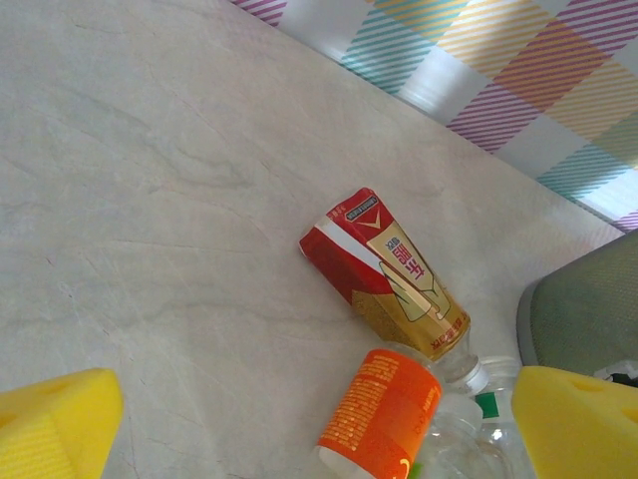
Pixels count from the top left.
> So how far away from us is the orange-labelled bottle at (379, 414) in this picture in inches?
Its depth is about 9.5 inches.
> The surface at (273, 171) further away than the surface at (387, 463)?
yes
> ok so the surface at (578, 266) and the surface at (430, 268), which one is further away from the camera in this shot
The surface at (578, 266), I'd say.
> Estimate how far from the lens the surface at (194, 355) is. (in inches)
10.3 inches, roughly.
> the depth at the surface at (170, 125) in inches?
That's 13.4 inches.
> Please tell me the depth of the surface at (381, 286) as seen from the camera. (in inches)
11.4 inches.
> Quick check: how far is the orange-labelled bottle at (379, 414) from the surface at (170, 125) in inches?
Estimated: 11.2 inches.
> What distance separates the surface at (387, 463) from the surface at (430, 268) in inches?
About 5.6 inches.
